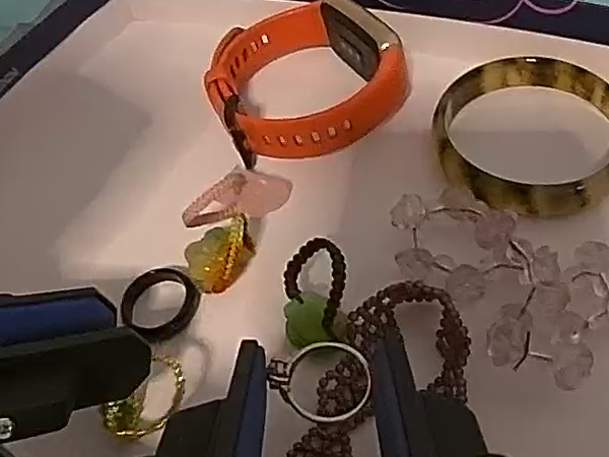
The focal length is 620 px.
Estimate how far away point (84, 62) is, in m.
0.266
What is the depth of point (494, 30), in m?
0.197
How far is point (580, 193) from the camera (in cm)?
15.5
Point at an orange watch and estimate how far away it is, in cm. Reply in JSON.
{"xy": [331, 22], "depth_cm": 21.5}
